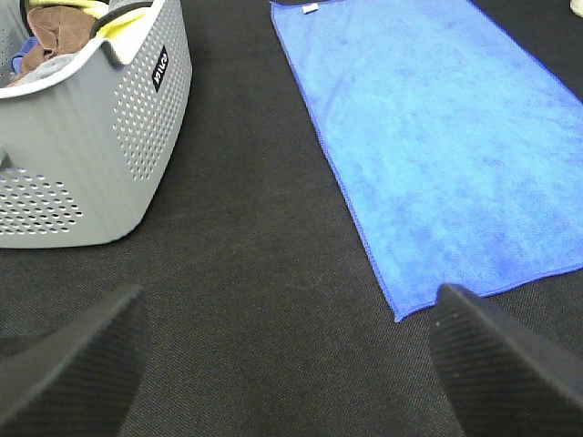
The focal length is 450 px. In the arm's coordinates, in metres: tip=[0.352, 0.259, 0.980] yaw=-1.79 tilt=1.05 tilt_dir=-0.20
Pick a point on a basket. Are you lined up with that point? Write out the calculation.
Basket: at (92, 155)
Going straight down, the gripper lands: below the image
Offset right in the image ≈ -0.162 m
Offset up in the image ≈ 0.210 m
Image right, in the arm's axes = (cos(yaw), sin(yaw)) = (cos(-1.79), sin(-1.79)) = (-0.217, -0.976)
Image up, in the arm's axes = (-sin(yaw), cos(yaw)) = (0.976, -0.217)
Move = offset right × image right + offset up × image up = -0.162 × (-0.217, -0.976) + 0.210 × (0.976, -0.217) = (0.240, 0.113) m
New position = tip + move = (0.352, 0.259) + (0.240, 0.113) = (0.592, 0.372) m
Length of the move = √(0.240² + 0.113²) = 0.265 m
Lined up (within 0.02 m)? 0.265 ≥ 0.02, so no
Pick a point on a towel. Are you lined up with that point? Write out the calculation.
Towel: at (446, 147)
Going straight down, the gripper lands: below the image
Offset right in the image ≈ 0.179 m
Offset up in the image ≈ 0.325 m
Image right, in the arm's axes = (cos(yaw), sin(yaw)) = (cos(-1.79), sin(-1.79)) = (-0.217, -0.976)
Image up, in the arm's axes = (-sin(yaw), cos(yaw)) = (0.976, -0.217)
Move = offset right × image right + offset up × image up = 0.179 × (-0.217, -0.976) + 0.325 × (0.976, -0.217) = (0.278, -0.245) m
New position = tip + move = (0.352, 0.259) + (0.278, -0.245) = (0.630, 0.014) m
Length of the move = √(0.278² + (-0.245)²) = 0.371 m
Lined up (within 0.02 m)? 0.371 ≥ 0.02, so no
